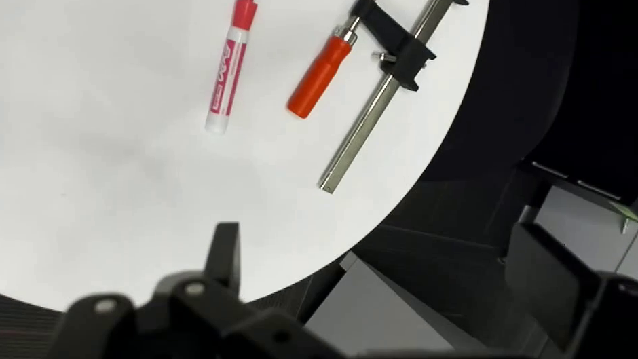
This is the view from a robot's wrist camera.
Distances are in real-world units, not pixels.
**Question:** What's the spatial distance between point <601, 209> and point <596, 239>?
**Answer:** 9.7 cm

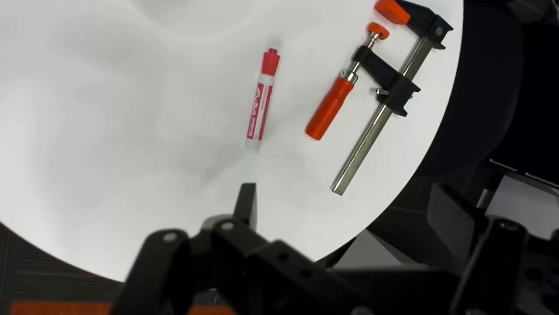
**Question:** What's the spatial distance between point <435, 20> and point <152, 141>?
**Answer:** 36.7 cm

